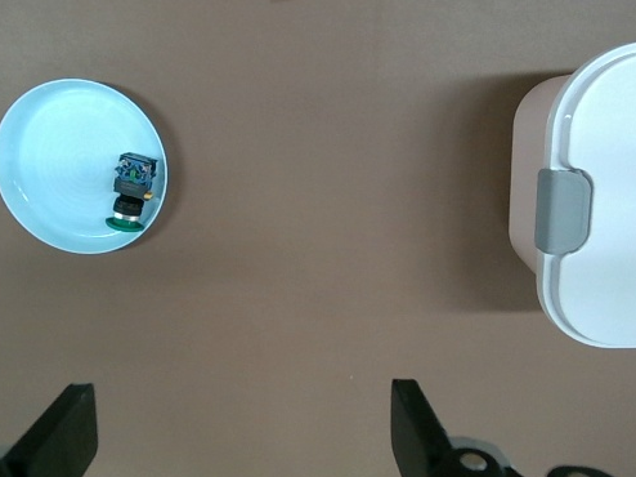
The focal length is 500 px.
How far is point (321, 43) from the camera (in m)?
0.496
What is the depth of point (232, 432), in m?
0.603
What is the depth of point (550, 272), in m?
0.384
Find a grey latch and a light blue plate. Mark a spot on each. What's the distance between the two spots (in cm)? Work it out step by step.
Grey latch: at (564, 190), depth ~ 36.1 cm
Light blue plate: at (63, 134), depth ~ 52.7 cm
Gap in the image plane ~ 44.0 cm
Depth gap = 52.7 - 36.1 = 16.6 cm
Distance = sqrt(gap in the image plane**2 + depth gap**2) = sqrt(44.0**2 + 16.6**2) = 47.0 cm
